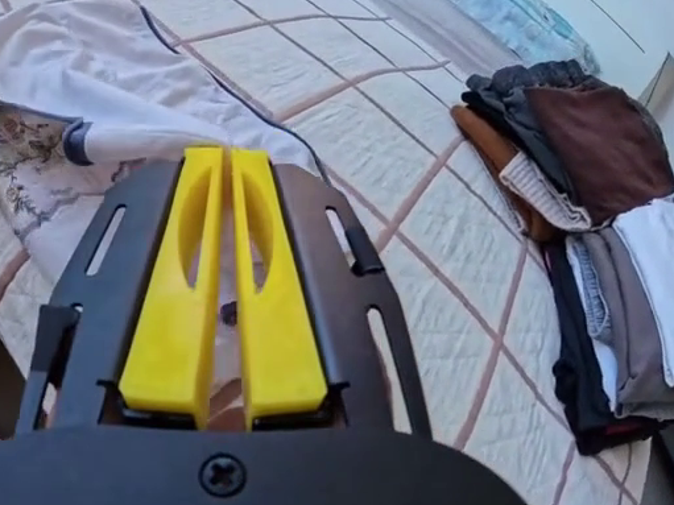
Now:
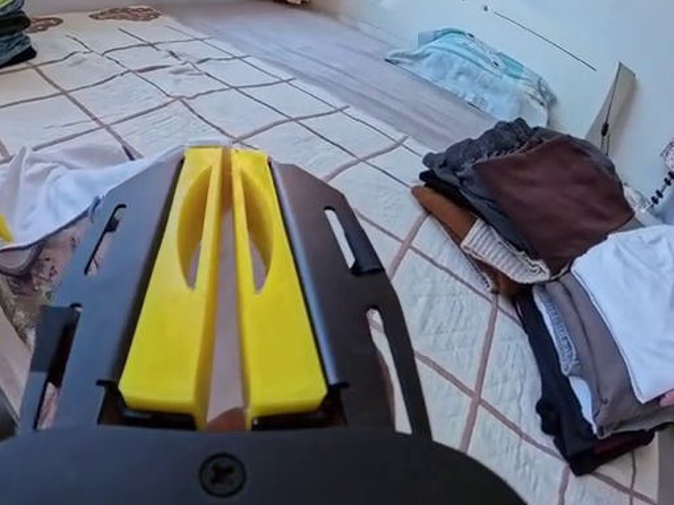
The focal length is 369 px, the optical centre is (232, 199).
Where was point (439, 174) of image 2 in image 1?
[484, 97]
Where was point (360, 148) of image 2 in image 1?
[400, 59]
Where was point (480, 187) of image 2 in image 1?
[528, 116]
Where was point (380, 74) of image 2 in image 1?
[426, 0]
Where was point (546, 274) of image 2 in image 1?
[587, 224]
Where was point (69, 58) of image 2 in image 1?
out of view
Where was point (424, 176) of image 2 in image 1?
[466, 96]
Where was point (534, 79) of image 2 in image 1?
[581, 44]
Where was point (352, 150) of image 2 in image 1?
[391, 59]
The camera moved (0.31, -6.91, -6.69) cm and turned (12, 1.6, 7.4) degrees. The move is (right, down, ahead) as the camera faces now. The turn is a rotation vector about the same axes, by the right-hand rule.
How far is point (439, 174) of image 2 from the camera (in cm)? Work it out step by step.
Match in image 1: (484, 97)
Lens distortion: too large to triangulate
Depth by eye ≈ 69.1 cm
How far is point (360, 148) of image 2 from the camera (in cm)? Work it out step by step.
Match in image 1: (400, 59)
Lens distortion: too large to triangulate
Depth by eye ≈ 86.4 cm
